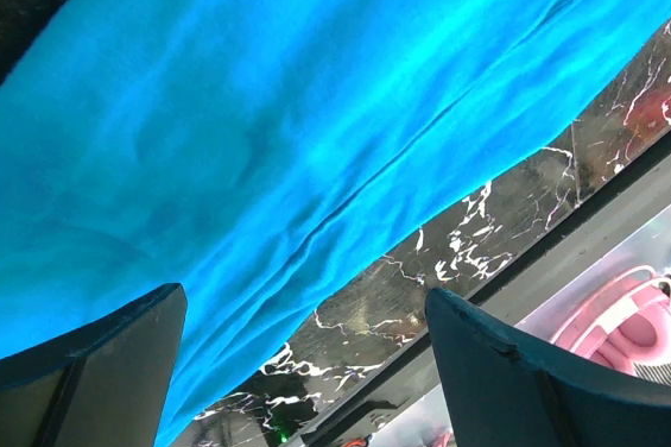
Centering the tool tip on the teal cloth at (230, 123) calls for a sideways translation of 2.1 centimetres left.
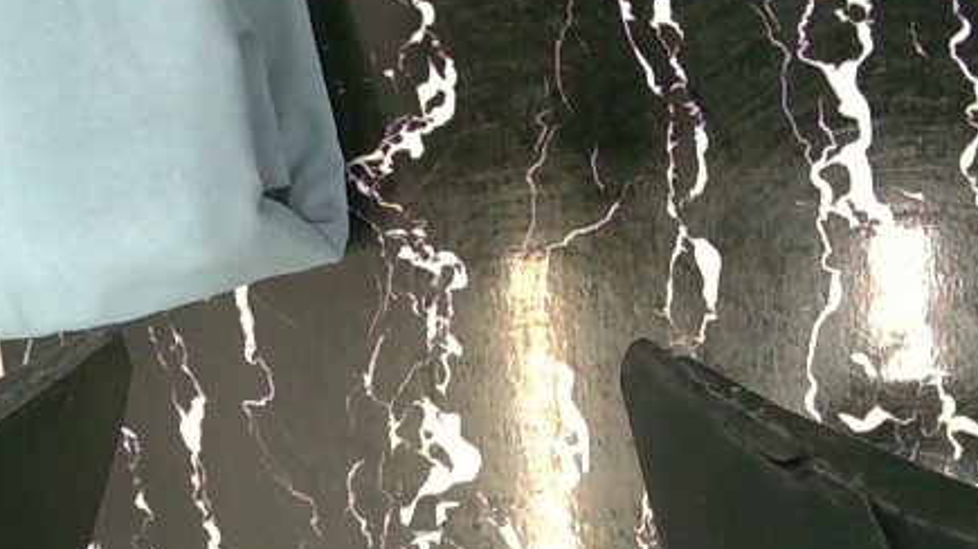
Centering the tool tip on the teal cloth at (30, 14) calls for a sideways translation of 13.9 centimetres left.
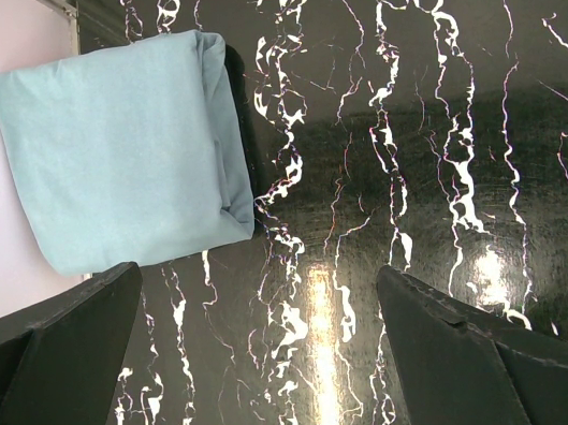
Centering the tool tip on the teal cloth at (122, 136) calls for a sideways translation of 13.1 centimetres left.
